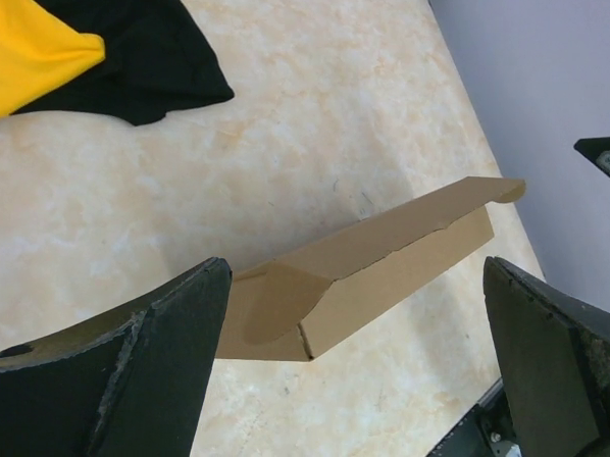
Query: From the camera's view, to reach the cardboard @ (307, 298), which way must the black cloth @ (157, 77) travel horizontally?
Result: Right.
Query: To get to the cardboard @ (307, 298), what vertical direction in the photo does the black cloth @ (157, 77) need to move in?
Result: Down.
Query: Which is true of the black cloth @ (157, 77) compared with the cardboard @ (307, 298): it is farther from the camera, or it is closer to the camera?
Result: Farther.
